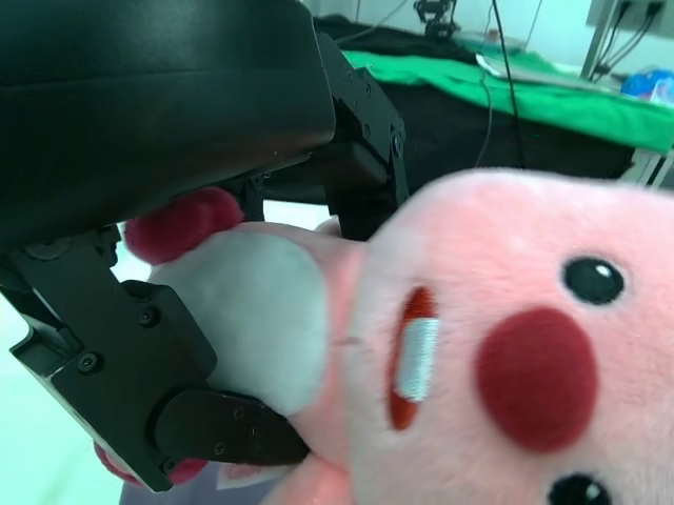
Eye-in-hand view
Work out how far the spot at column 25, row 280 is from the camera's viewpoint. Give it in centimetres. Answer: 6.6 cm
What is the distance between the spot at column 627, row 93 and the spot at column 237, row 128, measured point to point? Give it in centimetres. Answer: 132.9 cm
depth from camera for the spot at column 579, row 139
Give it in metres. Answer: 0.732 m
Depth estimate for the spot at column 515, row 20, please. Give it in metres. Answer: 1.764 m
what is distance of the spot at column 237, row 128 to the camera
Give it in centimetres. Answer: 6.8 cm
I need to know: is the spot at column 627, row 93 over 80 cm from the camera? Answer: yep
